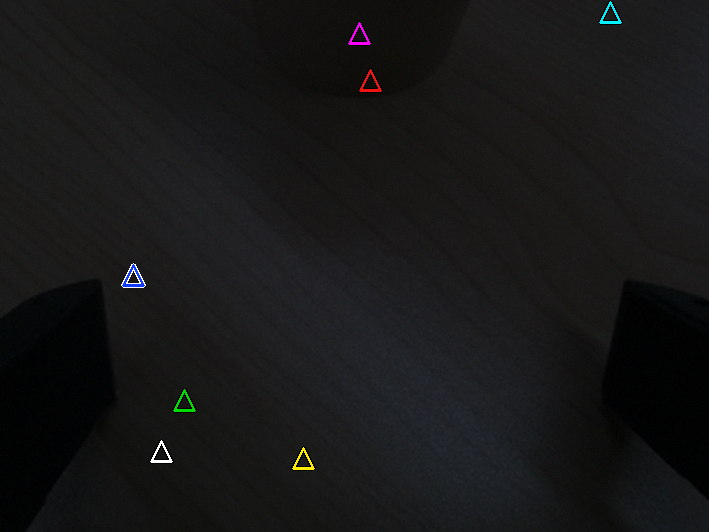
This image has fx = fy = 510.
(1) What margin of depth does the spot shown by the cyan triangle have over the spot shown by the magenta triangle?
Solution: Along the optical axis, the spot shown by the cyan triangle is offset behind the spot shown by the magenta triangle by 3.7 centimeters.
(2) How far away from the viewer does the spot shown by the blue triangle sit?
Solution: The estimated depth of the spot shown by the blue triangle from the camera is 10.4 centimeters.
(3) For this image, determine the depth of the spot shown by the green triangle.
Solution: The distance from the camera to the spot shown by the green triangle is 9.4 centimeters.
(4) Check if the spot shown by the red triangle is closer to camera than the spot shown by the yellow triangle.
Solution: no
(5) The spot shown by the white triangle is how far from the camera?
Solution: The range from the camera to the spot shown by the white triangle is 9.0 centimeters.
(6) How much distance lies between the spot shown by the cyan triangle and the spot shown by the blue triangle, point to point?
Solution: Straight-line distance, the spot shown by the cyan triangle to the spot shown by the blue triangle: 14.4 centimeters.
